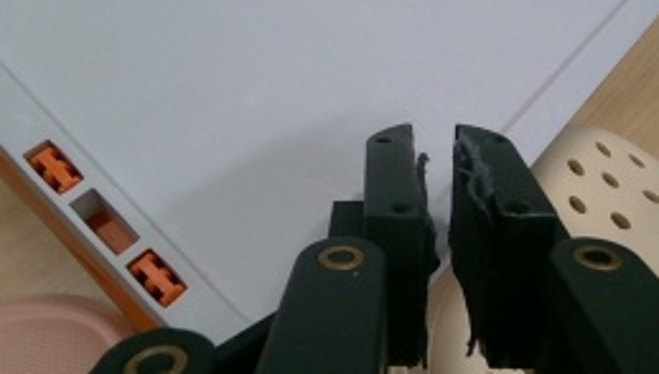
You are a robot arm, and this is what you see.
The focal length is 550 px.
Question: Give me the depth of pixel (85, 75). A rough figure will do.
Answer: 11cm

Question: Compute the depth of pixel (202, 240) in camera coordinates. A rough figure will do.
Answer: 10cm

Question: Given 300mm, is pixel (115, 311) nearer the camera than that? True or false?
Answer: True

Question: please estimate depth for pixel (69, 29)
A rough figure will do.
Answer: 11cm

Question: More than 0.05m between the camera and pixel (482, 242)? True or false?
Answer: True

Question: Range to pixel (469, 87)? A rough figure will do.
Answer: 13cm

